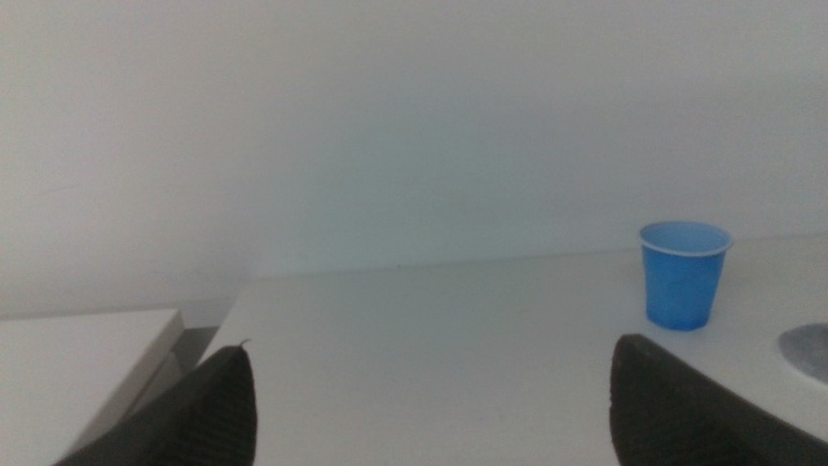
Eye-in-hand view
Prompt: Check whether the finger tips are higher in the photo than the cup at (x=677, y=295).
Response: no

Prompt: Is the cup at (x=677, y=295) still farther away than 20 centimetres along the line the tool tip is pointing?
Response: yes

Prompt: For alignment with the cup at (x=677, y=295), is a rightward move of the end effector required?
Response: yes

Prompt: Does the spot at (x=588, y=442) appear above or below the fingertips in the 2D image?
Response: below

